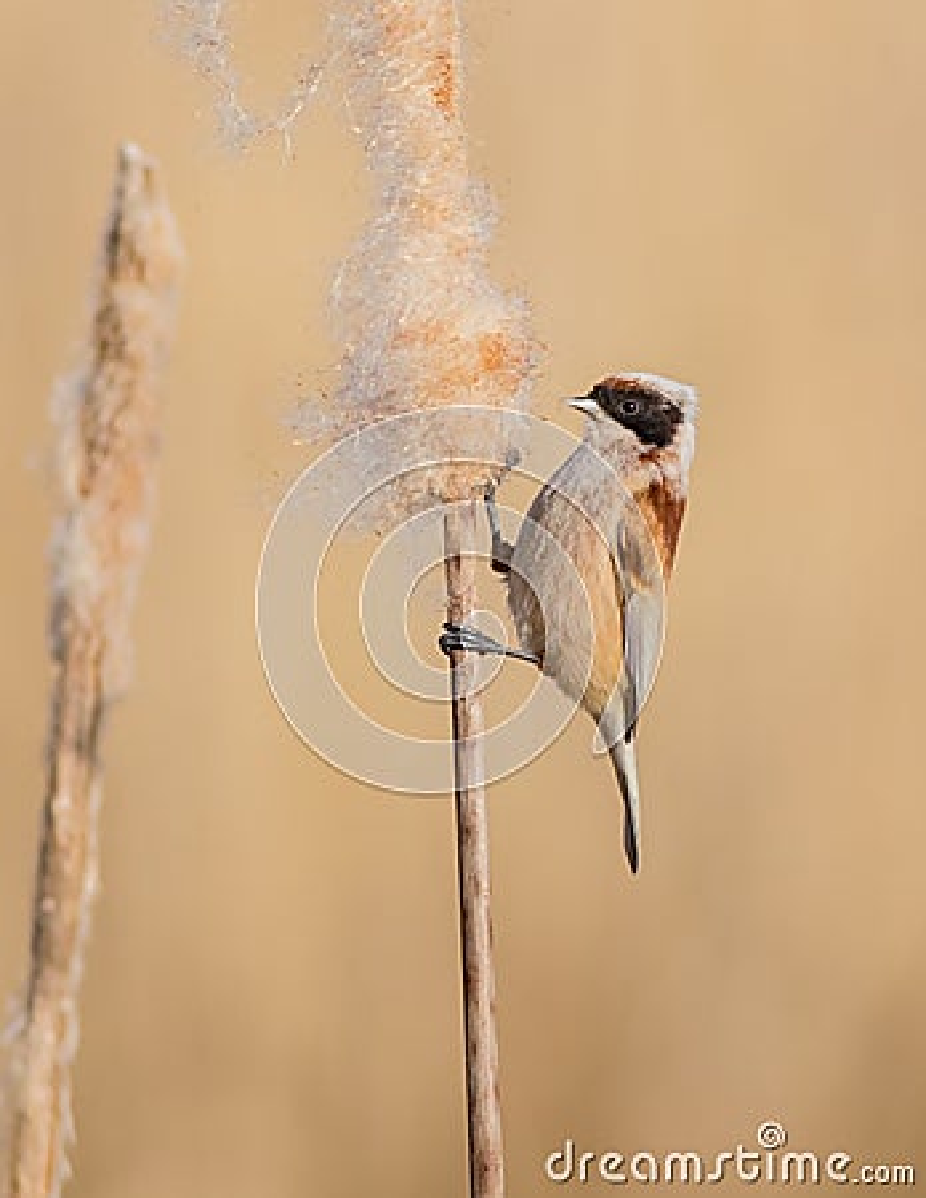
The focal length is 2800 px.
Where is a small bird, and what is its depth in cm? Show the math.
Pixel: (600, 560)
Edges: (626, 374), (631, 869)
Size in pixels = sqrt((631 - 626)**2 + (869 - 374)**2) = 495 px
Actual size ~ 10.2 cm
Distance = focal length * actual size / size in pixels = 2800 * 10.2 / 495 = 57.7 cm
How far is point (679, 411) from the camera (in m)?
0.58
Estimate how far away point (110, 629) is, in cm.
40.0
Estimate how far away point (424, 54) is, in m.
0.52
